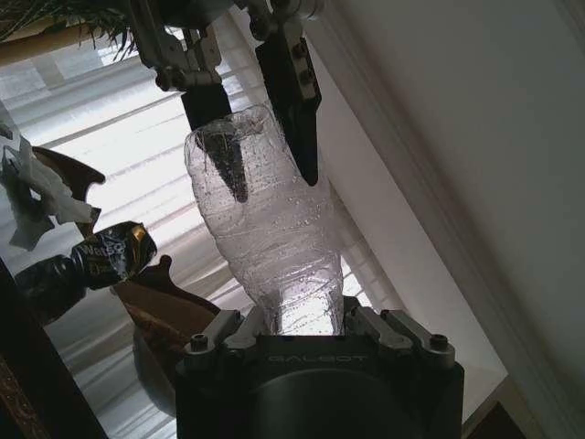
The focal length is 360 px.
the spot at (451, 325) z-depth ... 2.31 meters.
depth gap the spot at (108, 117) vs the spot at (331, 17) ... 0.36 meters.
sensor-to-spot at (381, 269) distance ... 2.93 meters.
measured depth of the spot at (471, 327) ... 2.12 meters.
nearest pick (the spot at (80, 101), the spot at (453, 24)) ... The spot at (453, 24).
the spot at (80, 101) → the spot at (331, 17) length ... 1.75 meters.
